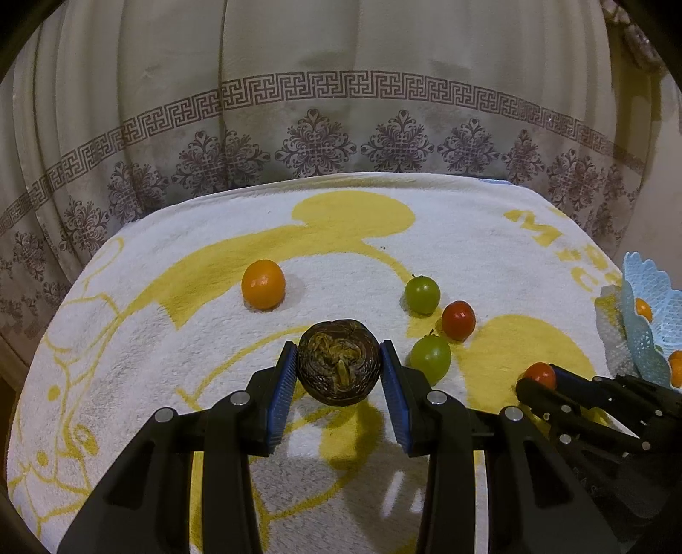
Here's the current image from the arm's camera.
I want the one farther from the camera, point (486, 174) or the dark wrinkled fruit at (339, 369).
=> point (486, 174)
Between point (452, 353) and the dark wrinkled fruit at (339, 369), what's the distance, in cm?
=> 11.3
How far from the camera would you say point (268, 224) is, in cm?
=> 30.3
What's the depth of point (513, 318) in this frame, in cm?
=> 18.9
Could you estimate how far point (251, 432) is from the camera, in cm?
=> 6.2
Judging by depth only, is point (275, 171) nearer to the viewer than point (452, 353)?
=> no
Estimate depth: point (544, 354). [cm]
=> 15.9
